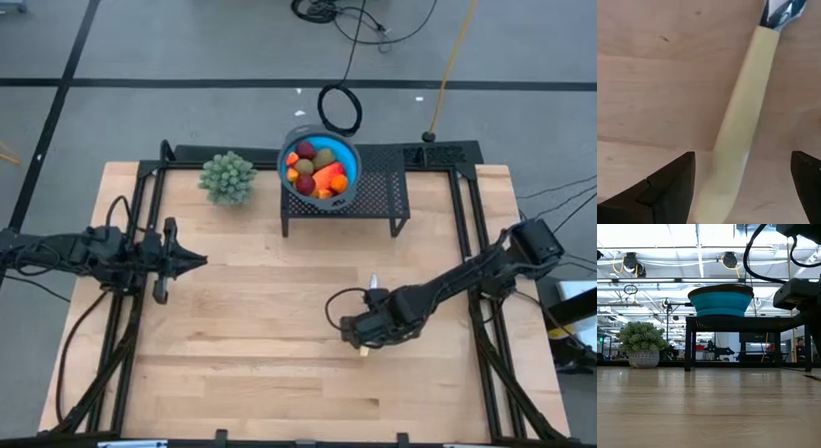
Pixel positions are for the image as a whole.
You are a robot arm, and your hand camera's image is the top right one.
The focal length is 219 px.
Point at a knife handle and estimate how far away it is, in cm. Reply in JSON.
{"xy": [737, 135], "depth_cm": 11.0}
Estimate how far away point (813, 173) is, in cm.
8.4
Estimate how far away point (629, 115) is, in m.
0.126
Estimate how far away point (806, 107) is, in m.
0.106
